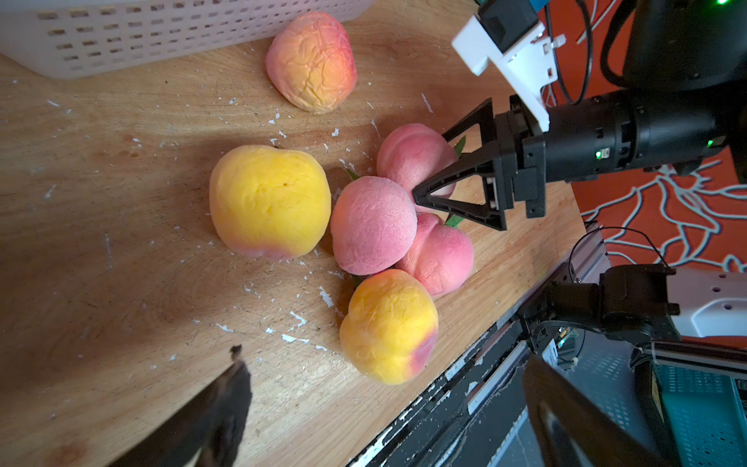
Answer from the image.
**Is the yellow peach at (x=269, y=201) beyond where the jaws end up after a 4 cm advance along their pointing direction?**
Yes

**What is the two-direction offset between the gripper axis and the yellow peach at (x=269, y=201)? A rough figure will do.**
Left 6 cm and up 3 cm

